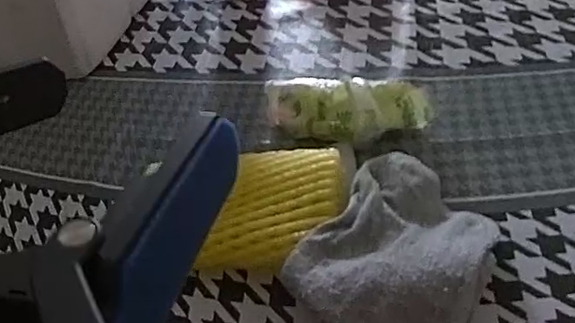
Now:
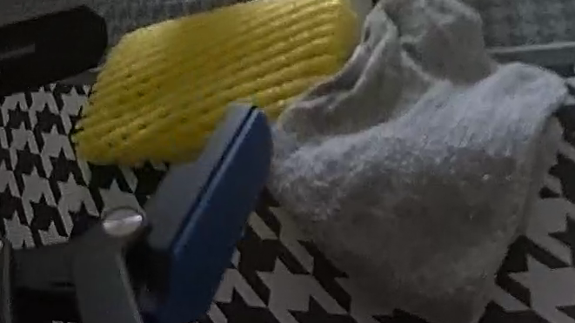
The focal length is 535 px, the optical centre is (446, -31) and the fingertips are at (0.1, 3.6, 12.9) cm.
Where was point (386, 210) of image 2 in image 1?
[381, 308]
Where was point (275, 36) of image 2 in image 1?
[286, 184]
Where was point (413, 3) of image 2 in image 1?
[390, 165]
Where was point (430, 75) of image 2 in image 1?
[404, 220]
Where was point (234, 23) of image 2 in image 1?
[251, 171]
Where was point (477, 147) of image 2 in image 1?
[439, 270]
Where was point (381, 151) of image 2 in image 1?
[375, 271]
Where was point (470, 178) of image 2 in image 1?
[435, 289]
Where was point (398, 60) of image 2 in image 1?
[381, 208]
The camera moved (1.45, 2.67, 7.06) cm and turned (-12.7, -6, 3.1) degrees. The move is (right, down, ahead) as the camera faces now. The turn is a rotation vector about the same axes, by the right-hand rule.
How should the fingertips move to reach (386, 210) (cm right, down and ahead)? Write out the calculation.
Same point in image 1: (381, 308)
Lens distortion: too large to triangulate
Depth ~ 11.5 cm
Right of the camera ~ -1.4 cm
Down from the camera ~ 5.6 cm
Offset = (right, down, depth) - fingertips = (-1.4, 5.6, 11.5) - (0.1, 3.6, 12.9) = (-1.5, 2.0, -1.4) cm
If I closed now, would that point be between the fingertips? maybe
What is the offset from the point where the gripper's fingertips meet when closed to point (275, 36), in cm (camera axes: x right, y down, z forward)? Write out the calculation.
Same point in image 1: (286, 184)
Lens distortion: too large to triangulate
Depth ~ 17.7 cm
Right of the camera ~ -5.9 cm
Down from the camera ~ 2.3 cm
Offset = (right, down, depth) - fingertips = (-5.9, 2.3, 17.7) - (0.1, 3.6, 12.9) = (-6.0, -1.3, 4.8) cm
If I closed now, would that point be between the fingertips? no
